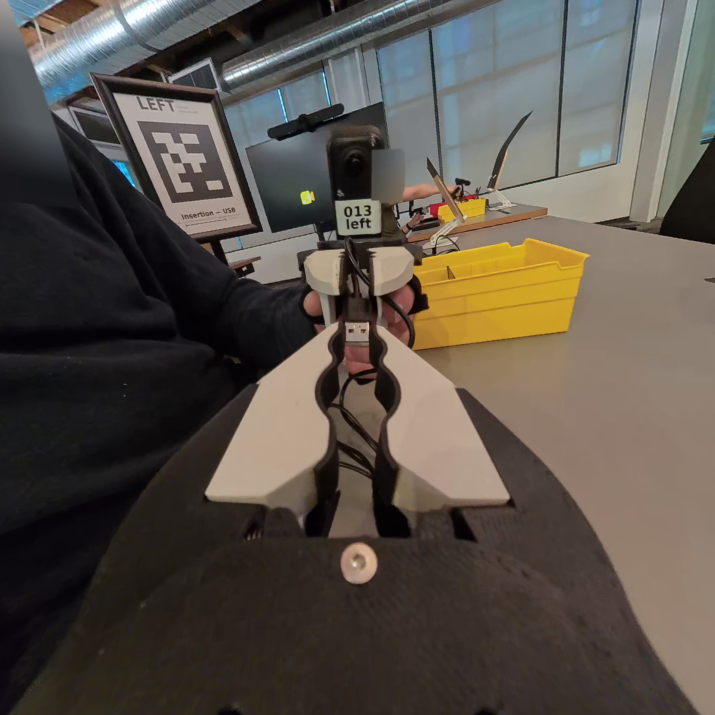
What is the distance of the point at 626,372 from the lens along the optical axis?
31.2 centimetres

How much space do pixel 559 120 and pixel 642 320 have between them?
5.196 metres

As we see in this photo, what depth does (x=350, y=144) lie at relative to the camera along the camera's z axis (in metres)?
0.228

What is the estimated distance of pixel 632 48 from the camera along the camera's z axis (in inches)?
137.89

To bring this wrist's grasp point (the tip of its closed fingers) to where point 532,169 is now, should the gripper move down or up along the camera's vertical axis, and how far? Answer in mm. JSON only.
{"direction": "up", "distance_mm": 2633}

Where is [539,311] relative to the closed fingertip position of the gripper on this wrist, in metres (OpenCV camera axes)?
(0.242, -0.046, 0.249)

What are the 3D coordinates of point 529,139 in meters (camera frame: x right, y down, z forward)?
(2.339, -2.962, 4.083)

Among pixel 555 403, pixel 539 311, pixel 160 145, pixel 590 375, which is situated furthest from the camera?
pixel 160 145

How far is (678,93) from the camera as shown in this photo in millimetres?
3367

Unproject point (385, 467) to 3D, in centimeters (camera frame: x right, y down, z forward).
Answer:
(0.7, 2.7, 7.3)

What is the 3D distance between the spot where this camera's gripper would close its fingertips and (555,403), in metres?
0.245

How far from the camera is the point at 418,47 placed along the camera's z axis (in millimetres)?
3879

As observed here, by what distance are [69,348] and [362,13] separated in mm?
4883

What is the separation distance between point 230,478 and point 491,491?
0.189 ft

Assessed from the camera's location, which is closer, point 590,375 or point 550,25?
point 590,375

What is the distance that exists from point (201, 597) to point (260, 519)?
0.017m

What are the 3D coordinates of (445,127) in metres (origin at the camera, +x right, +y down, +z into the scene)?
(1.236, -3.214, 4.193)

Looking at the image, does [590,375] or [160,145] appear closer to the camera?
[590,375]

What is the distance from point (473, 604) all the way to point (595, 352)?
0.410 meters

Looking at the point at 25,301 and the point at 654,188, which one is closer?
the point at 25,301

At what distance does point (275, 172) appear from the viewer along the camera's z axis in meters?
3.616

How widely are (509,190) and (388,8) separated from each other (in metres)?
2.537

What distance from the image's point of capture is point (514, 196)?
4337mm

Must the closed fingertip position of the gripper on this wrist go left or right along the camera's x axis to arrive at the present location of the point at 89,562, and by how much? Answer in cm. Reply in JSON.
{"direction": "left", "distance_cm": 20.0}

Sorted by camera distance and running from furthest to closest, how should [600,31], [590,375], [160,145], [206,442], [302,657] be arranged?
1. [600,31]
2. [160,145]
3. [590,375]
4. [206,442]
5. [302,657]

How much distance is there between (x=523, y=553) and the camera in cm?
5.5

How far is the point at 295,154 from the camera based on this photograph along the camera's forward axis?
137.48 inches
